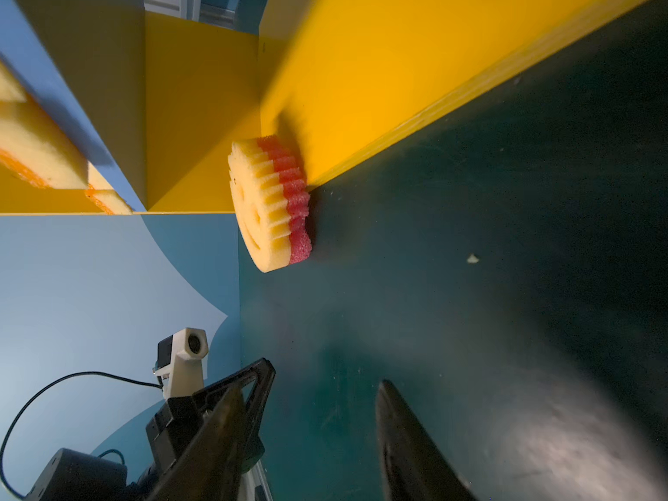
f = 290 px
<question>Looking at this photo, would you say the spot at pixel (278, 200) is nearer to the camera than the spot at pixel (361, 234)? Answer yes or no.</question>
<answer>No.</answer>
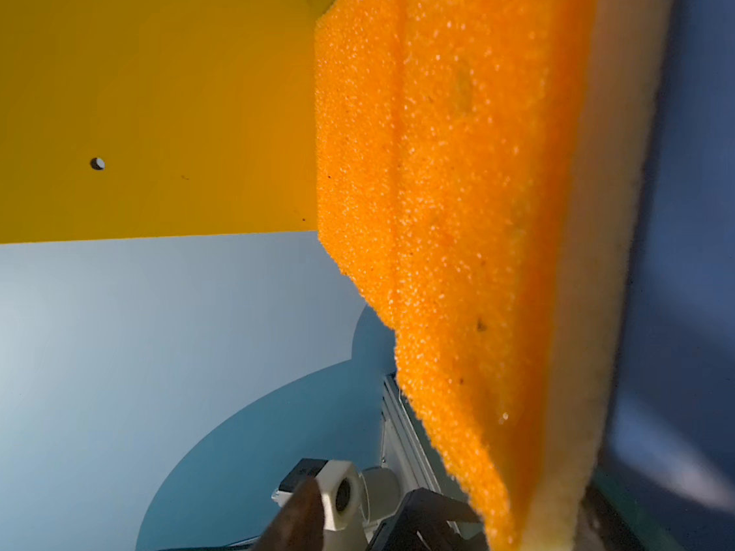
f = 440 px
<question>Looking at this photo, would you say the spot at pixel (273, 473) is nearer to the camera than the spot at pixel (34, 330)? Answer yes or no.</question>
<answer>No.</answer>
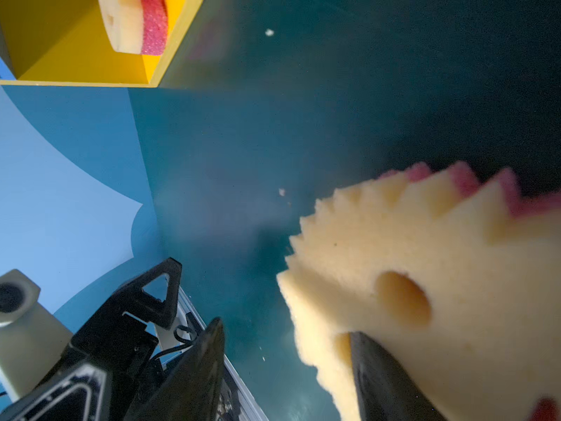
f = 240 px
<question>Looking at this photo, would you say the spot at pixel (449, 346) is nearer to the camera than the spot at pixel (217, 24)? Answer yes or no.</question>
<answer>Yes.</answer>
